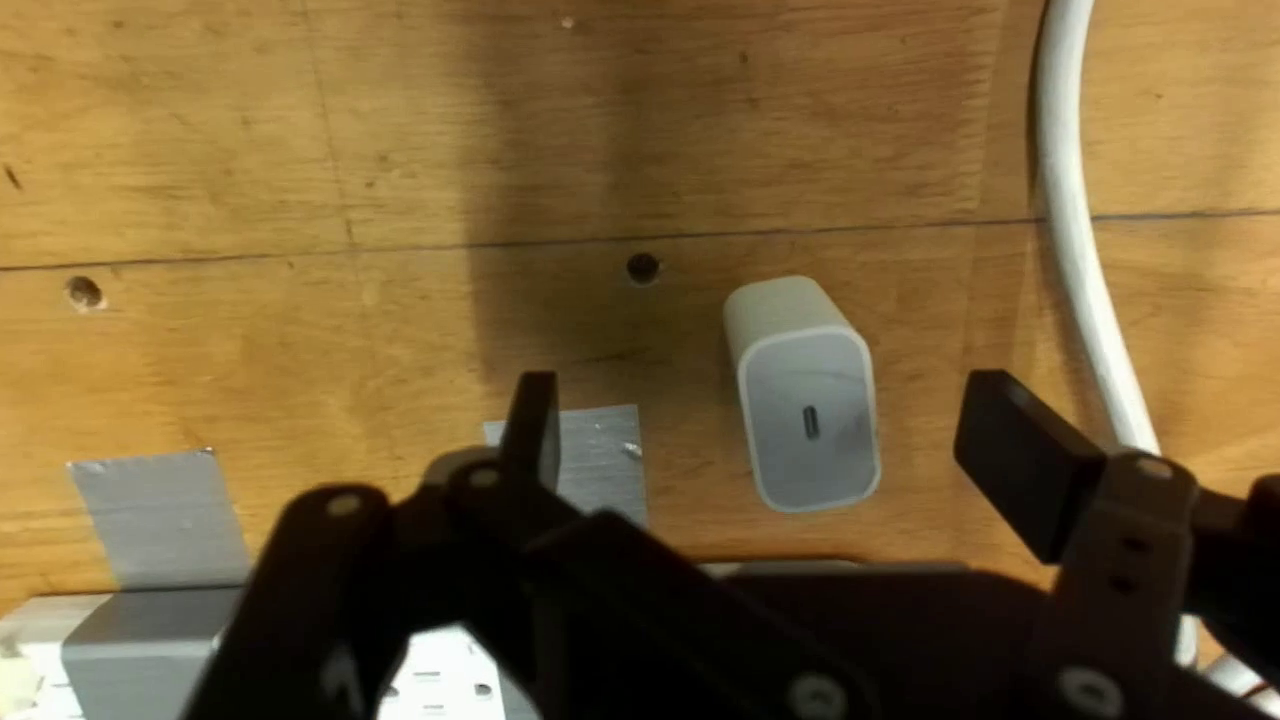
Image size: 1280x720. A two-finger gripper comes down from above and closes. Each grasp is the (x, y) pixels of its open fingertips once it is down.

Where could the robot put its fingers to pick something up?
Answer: [[691, 391], [892, 357]]

